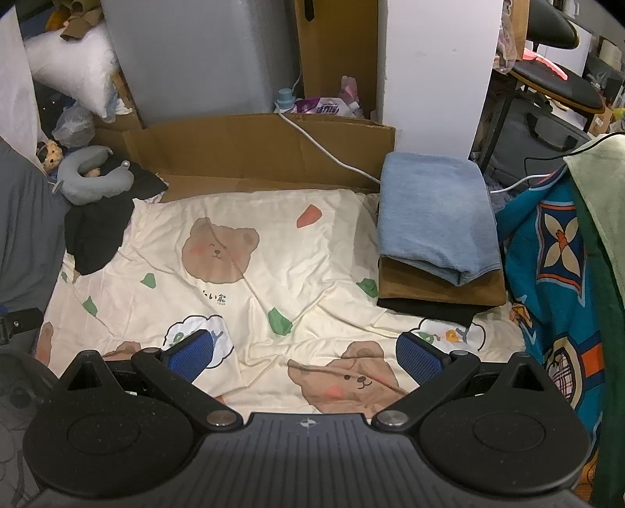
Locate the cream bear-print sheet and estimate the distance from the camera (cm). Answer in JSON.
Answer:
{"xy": [313, 274], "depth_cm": 65.4}

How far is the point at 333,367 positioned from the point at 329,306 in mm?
133

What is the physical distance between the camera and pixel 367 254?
0.66m

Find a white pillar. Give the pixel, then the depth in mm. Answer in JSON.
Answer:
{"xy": [434, 70], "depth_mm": 471}

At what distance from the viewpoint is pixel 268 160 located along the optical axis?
0.80 metres

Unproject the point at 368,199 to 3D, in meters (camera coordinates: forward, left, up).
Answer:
(0.742, -0.155, 0.179)

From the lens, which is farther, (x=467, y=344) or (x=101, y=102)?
(x=101, y=102)

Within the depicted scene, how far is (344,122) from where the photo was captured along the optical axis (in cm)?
62.6

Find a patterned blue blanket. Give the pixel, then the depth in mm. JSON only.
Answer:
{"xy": [555, 266], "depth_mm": 405}

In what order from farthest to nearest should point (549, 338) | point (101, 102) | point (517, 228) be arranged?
point (101, 102), point (517, 228), point (549, 338)

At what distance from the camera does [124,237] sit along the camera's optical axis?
74.0cm

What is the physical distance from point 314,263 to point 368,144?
1.042 ft

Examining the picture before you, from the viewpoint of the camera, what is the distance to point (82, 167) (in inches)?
28.80

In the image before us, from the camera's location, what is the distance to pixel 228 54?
1.913 feet

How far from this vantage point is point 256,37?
573 mm

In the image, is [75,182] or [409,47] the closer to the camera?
[409,47]

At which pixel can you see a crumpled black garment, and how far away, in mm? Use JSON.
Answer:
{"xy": [98, 231], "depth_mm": 706}

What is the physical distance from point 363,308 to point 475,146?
70.9cm

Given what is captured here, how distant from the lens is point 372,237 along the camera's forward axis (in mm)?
684

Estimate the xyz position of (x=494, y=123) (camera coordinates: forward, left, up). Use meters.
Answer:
(0.666, -0.559, 0.432)

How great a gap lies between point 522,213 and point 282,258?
567 millimetres

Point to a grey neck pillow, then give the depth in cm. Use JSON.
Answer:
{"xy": [94, 180], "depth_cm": 69.2}
